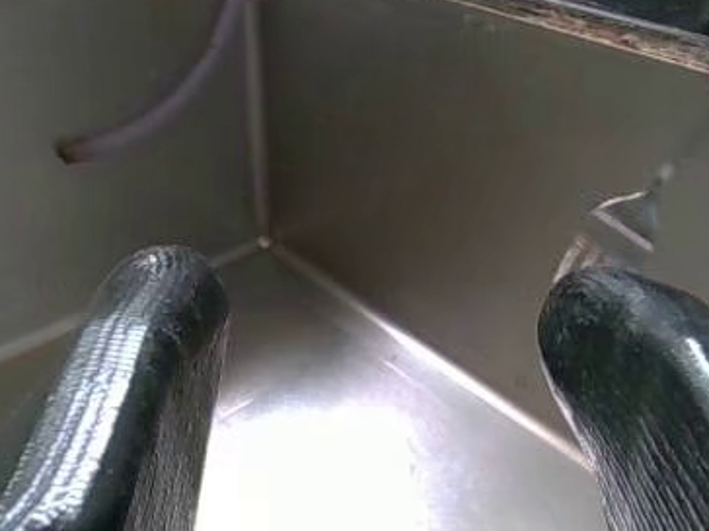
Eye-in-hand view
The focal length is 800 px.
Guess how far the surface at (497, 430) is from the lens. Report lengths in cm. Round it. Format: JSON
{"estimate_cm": 46}
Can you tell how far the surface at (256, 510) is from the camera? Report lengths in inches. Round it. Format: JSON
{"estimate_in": 17}
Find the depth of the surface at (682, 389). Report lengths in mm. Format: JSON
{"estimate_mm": 72}
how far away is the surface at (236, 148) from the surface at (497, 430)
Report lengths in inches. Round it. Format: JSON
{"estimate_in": 10}
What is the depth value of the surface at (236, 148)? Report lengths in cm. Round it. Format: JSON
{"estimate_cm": 55}
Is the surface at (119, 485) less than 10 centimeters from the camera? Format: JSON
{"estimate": true}
